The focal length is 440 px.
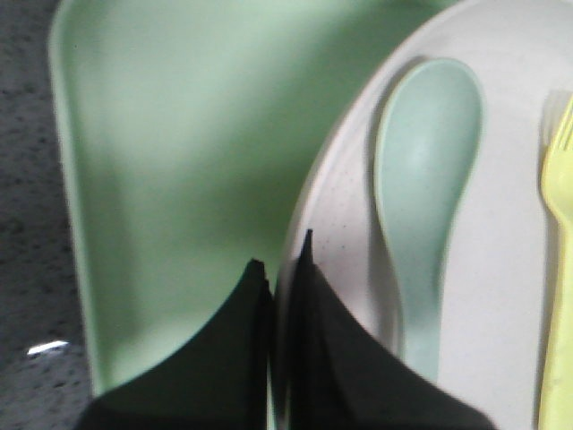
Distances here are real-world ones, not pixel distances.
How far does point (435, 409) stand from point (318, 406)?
0.017 metres

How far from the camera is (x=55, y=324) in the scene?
145mm

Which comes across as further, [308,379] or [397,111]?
[397,111]

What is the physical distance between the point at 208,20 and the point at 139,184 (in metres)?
0.067

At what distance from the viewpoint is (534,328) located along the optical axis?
21.7 cm

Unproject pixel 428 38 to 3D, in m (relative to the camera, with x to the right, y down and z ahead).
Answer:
(0.048, -0.053, 0.149)

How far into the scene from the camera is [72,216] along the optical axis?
0.147 m

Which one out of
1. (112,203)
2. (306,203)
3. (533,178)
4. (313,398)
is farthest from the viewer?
(533,178)

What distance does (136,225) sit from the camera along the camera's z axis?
15.4 cm

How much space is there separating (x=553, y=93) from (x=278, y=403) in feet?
0.575

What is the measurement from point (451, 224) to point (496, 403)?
0.093m

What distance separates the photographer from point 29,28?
0.141m

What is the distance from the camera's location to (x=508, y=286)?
8.03 inches

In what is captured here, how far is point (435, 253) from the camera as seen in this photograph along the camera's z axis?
0.603ft

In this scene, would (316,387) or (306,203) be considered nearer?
(316,387)

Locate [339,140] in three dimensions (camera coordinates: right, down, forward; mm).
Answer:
(15, -16, 129)

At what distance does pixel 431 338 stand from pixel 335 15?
0.145 metres

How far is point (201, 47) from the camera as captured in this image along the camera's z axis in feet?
0.542

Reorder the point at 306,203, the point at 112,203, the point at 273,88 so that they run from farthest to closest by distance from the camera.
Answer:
the point at 273,88, the point at 112,203, the point at 306,203

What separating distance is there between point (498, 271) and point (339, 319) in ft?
0.458

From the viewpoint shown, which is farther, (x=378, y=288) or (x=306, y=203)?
(x=378, y=288)

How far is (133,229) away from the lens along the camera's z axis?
15.3 cm

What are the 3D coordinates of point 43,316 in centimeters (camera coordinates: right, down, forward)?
(-7.9, 3.9, 14.3)
